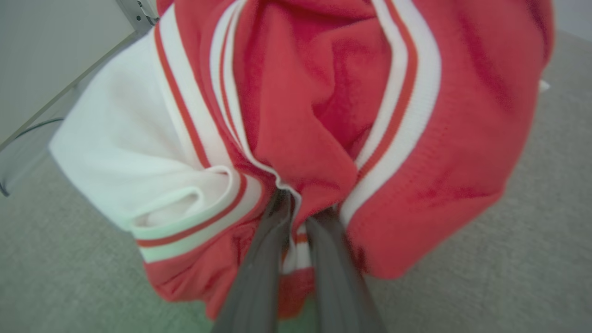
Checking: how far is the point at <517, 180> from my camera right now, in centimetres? 9 cm
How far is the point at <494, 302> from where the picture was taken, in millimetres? 70 mm
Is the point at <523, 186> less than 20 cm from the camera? yep
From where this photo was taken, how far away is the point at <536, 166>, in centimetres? 9 cm
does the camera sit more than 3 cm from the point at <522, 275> yep
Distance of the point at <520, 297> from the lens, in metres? 0.07 m
